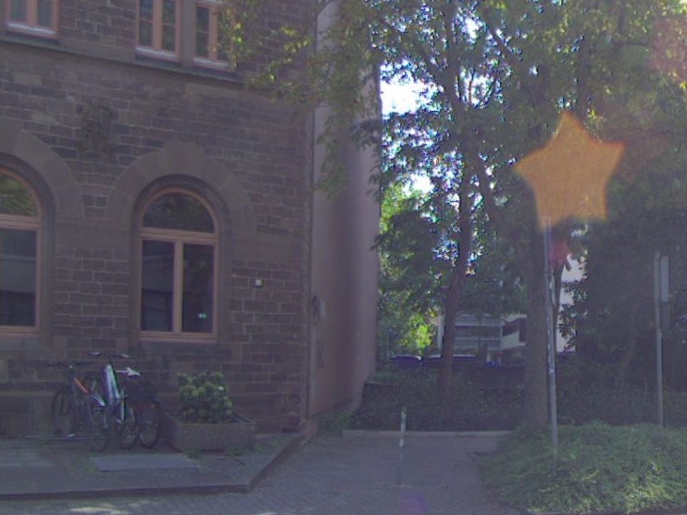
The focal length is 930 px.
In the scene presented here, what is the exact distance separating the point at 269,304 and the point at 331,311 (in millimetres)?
6484

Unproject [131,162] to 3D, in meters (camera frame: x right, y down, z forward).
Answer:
(-3.02, -1.29, 14.35)

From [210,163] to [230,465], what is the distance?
533cm

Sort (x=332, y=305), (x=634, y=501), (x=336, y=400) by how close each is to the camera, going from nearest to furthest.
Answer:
1. (x=634, y=501)
2. (x=332, y=305)
3. (x=336, y=400)

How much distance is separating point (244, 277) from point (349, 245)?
13030 millimetres

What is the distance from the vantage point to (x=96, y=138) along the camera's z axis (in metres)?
14.2

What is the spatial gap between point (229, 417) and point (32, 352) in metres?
3.07

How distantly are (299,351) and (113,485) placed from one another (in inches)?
235

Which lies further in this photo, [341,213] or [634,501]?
[341,213]

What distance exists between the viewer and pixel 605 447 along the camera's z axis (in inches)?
403

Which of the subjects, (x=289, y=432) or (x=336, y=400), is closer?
(x=289, y=432)

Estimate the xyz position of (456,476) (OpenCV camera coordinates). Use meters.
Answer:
(1.43, 2.67, 11.48)

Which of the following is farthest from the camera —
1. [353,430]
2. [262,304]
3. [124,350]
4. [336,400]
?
[336,400]

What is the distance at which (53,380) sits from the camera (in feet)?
44.8

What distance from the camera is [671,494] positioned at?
9.81 m

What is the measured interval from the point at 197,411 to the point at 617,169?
6.81m

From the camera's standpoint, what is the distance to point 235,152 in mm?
14998

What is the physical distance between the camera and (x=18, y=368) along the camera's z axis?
13.5 m

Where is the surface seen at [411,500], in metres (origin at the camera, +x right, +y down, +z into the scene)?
(0.73, 2.56, 9.99)

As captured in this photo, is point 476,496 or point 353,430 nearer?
point 476,496

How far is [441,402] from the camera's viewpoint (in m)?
21.6

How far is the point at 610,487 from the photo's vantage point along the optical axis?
31.6 feet

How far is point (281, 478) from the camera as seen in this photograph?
36.8 ft
